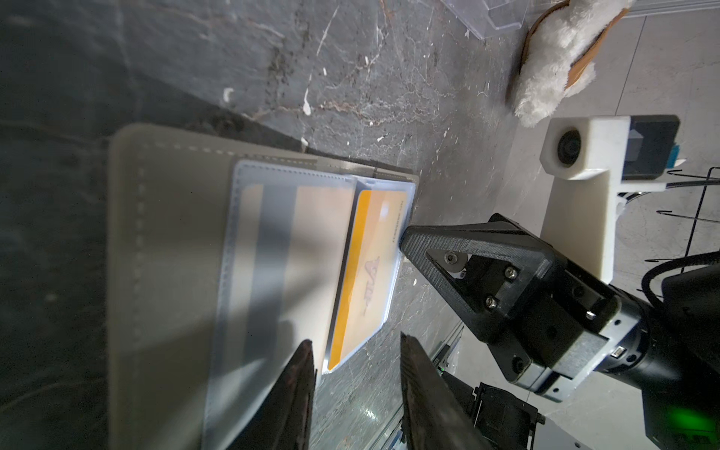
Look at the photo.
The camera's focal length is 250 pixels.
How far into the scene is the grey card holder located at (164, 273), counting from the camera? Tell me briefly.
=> Roughly 2.6 inches from the viewpoint.
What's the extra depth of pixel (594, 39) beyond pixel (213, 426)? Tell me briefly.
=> Around 11.5 inches deeper.
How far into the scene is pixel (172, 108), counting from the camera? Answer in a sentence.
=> It's about 2.4 inches away.
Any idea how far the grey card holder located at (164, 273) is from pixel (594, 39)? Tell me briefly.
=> Roughly 23.0 inches in a straight line.
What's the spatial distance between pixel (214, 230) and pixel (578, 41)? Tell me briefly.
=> About 21.0 inches, straight-line.
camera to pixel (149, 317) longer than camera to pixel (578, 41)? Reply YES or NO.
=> NO
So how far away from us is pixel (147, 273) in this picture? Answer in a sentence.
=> I'd say 2.5 inches.
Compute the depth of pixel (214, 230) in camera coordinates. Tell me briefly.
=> Approximately 2.9 inches.
